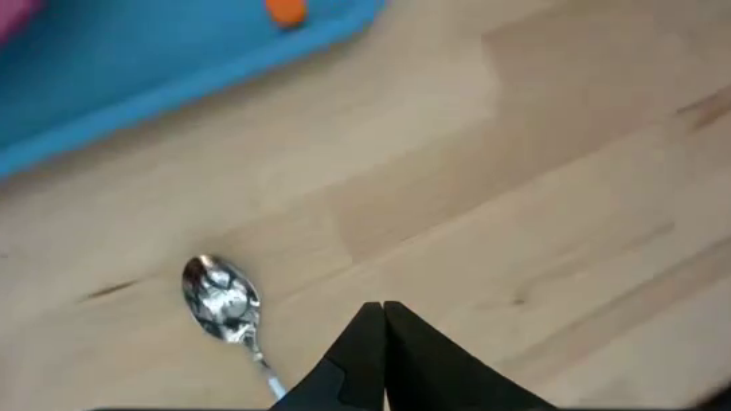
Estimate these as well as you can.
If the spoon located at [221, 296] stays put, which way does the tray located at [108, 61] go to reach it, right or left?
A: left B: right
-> B
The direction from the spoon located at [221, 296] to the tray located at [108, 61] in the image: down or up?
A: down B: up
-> B
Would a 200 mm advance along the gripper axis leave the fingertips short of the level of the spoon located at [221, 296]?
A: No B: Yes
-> A
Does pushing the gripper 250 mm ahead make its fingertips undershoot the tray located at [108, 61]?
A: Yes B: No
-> B
